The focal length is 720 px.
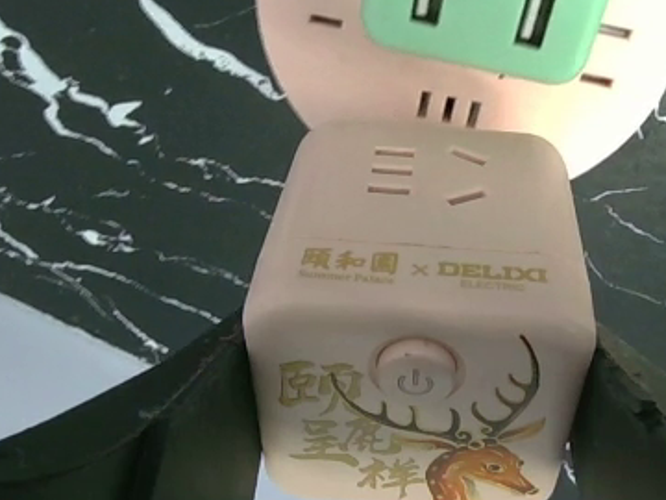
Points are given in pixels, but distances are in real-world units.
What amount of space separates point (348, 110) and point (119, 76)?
3.59 inches

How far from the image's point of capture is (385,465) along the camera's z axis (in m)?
0.128

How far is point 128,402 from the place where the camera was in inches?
3.84

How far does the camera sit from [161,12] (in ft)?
0.688

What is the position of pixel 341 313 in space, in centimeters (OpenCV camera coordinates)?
(0.2, 1.0, 11.0)

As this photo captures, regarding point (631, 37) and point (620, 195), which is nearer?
point (631, 37)

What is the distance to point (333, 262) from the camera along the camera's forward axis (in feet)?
0.381

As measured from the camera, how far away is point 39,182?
0.261 metres

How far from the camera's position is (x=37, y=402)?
1.128 feet

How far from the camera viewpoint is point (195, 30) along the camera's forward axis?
8.32 inches

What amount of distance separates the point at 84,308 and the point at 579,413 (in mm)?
223

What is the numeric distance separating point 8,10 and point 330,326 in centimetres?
16.5

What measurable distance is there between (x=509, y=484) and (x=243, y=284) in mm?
162

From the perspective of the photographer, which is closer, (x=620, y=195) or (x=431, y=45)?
(x=431, y=45)

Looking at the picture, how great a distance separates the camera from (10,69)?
0.234m

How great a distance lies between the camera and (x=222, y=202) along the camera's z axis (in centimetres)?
25.1

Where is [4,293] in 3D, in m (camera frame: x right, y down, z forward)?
(-0.128, 0.017, 0.303)

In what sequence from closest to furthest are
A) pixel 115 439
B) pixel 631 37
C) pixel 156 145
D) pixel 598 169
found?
pixel 115 439 < pixel 631 37 < pixel 598 169 < pixel 156 145

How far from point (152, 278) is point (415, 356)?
18.7cm

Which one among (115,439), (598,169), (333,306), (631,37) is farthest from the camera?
(598,169)

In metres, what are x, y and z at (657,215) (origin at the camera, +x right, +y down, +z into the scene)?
(0.103, -0.011, 0.218)

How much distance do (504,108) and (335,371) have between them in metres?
0.081

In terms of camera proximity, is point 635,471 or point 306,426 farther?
point 306,426
